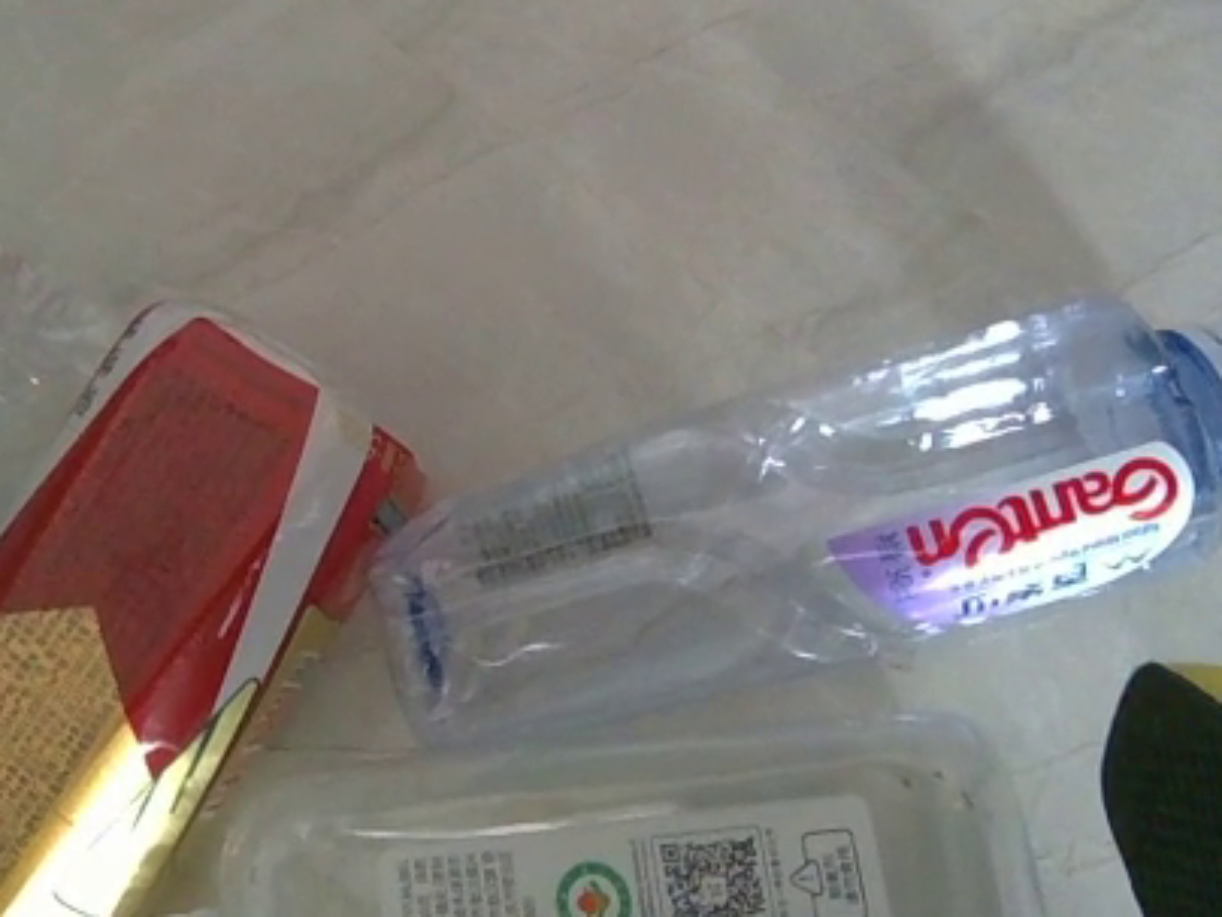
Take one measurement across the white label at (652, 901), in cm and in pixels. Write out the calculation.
Physical size ≈ 8.3 cm
Edges: (385, 901), (887, 901)
Size in pixels = 887 − 385 = 502 px
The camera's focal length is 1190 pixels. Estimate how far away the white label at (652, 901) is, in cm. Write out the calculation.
Depth = focal length × physical size ÷ size in pixels = 1190 × 8.3 ÷ 502 = 19.7 cm
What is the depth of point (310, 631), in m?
0.23
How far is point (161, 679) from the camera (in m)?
0.22
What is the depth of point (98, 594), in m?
0.22
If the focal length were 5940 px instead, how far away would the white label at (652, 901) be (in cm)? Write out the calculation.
Depth = focal length × physical size ÷ size in pixels = 5940 × 8.3 ÷ 502 = 98.2 cm
